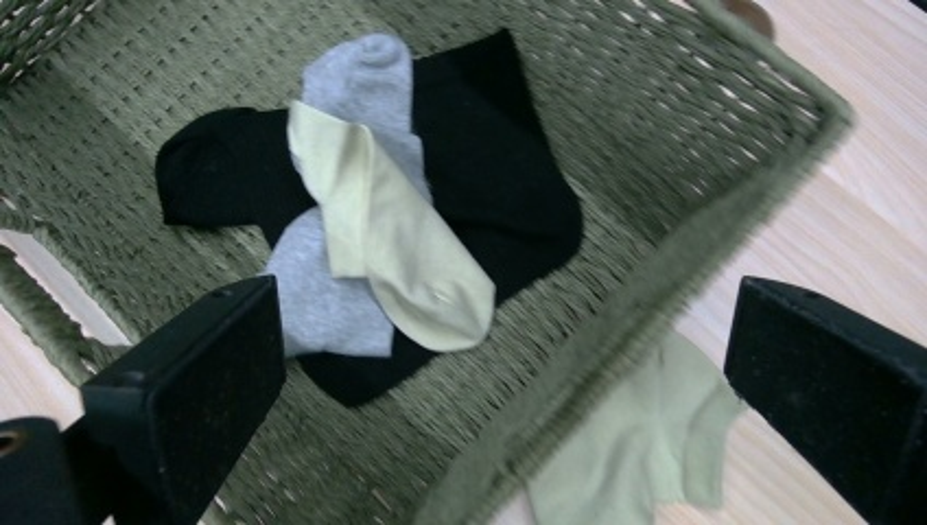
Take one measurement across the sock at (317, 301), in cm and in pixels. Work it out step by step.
Physical span ~ 7.5 cm
Endpoints: (282, 237), (348, 355)
Span in the image = sqrt((348 - 282)**2 + (355 - 237)**2) = 135 px
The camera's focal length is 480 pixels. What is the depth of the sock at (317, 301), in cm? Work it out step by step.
Depth = focal length * physical span / span in the image = 480 * 7.5 / 135 = 26.7 cm
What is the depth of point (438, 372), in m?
0.274
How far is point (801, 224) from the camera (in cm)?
28.0
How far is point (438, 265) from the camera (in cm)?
25.9
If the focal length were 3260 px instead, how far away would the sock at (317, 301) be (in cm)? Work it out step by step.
Depth = focal length * physical span / span in the image = 3260 * 7.5 / 135 = 181.1 cm
